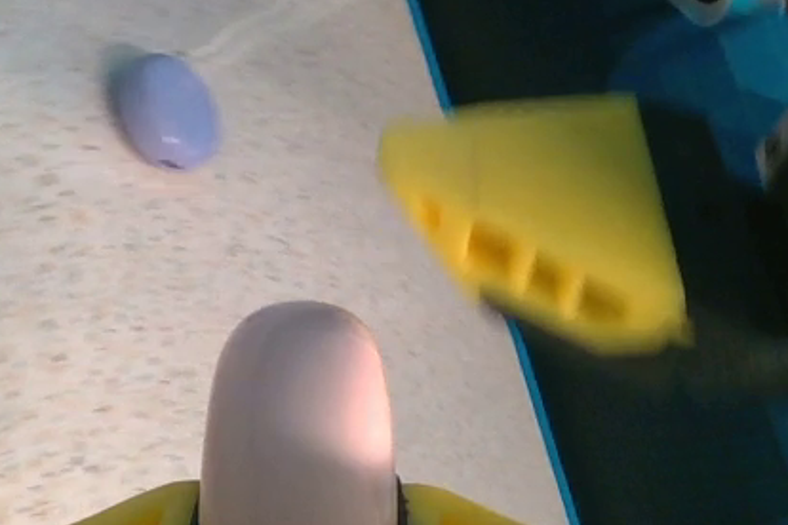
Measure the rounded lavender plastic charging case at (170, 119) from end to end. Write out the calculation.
Actual size ≈ 4.8 cm
Endpoints: (139, 57), (193, 166)
Apparent size = √((193 − 139)² + (166 − 57)²) = 122 px
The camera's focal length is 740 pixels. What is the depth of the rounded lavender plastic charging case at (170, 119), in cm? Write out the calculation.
Depth = focal length × actual size / apparent size = 740 × 4.8 / 122 = 29.1 cm
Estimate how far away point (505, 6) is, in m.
0.739
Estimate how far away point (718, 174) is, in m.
0.153
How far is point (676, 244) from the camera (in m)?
0.140
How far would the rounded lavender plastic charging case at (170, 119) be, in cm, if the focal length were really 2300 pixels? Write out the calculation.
Depth = focal length × actual size / apparent size = 2300 × 4.8 / 122 = 90.5 cm
